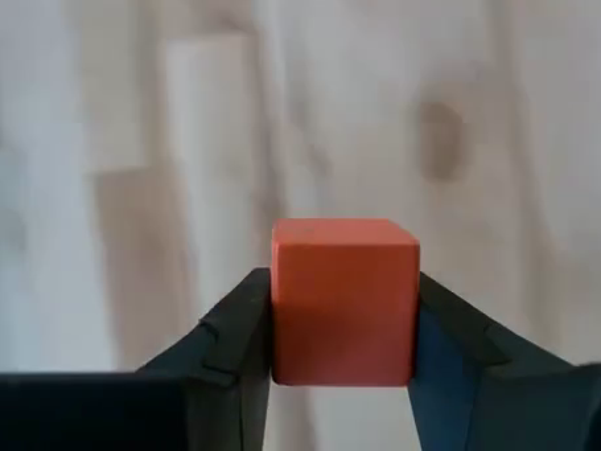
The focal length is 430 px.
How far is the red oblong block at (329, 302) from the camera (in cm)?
8.4
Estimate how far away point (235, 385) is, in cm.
6.1
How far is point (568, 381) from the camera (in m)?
0.046
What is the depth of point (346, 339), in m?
0.084
